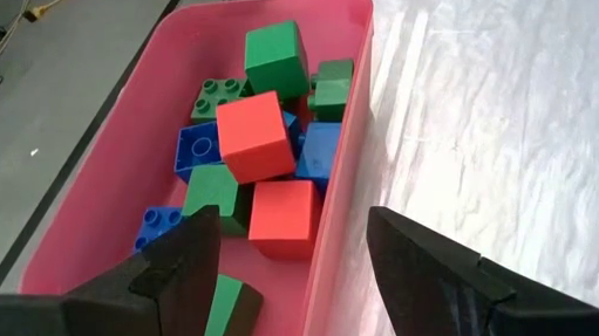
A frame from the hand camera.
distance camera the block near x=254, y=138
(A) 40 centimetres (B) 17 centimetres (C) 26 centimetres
B

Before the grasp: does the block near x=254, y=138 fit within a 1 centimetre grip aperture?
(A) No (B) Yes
A

